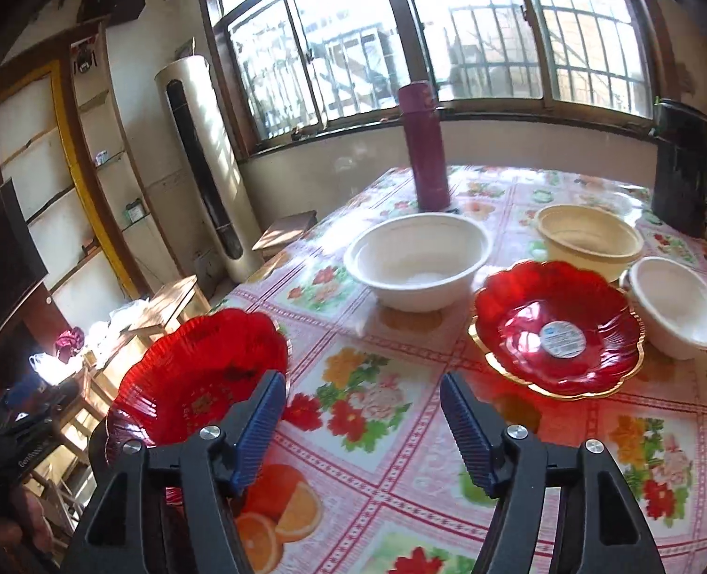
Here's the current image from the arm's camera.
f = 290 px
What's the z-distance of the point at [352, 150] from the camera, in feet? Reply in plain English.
The point at [352, 150] is at a depth of 4.9 ft.
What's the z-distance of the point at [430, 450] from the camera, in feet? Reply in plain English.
The point at [430, 450] is at a depth of 0.5 ft.
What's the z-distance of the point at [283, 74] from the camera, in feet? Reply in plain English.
The point at [283, 74] is at a depth of 4.8 ft.
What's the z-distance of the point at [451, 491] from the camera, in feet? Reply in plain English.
The point at [451, 491] is at a depth of 0.4 ft.
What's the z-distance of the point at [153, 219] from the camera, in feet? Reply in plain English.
The point at [153, 219] is at a depth of 5.1 ft.
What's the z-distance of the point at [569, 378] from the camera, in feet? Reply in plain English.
The point at [569, 378] is at a depth of 0.5 ft.
